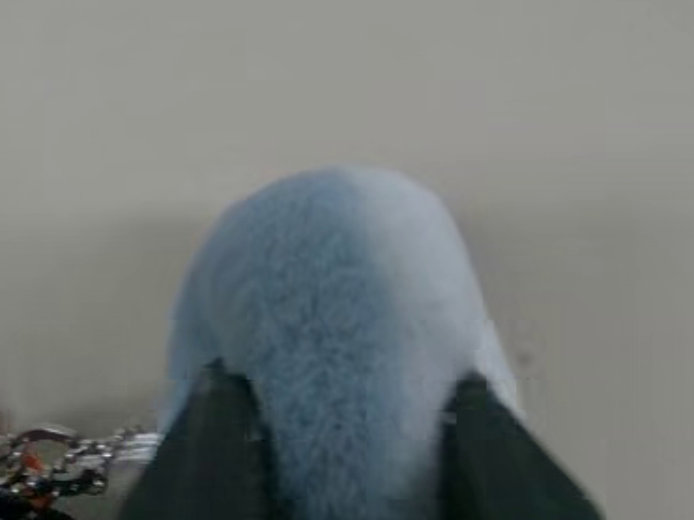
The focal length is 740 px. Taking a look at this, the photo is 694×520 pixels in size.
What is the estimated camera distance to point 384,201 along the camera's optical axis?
0.286 ft

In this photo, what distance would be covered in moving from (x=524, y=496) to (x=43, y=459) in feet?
0.29

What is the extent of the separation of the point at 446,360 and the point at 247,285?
23mm

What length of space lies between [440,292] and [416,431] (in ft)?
0.06

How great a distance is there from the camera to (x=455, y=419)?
75 mm

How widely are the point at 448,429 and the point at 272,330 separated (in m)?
0.02

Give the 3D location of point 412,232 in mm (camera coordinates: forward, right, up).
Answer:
(86, 7, 3)

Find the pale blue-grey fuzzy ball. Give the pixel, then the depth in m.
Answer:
(333,272), 0.080 m

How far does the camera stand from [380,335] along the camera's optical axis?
7.7 cm

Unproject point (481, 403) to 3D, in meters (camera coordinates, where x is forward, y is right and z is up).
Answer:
(0.078, 0.014, -0.015)

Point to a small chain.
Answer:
(34, 461)

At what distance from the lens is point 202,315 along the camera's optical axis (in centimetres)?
9.1

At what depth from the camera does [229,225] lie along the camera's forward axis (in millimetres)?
91

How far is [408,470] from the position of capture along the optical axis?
72 millimetres

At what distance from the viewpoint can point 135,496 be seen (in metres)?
0.06

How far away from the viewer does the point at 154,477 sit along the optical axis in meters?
0.07
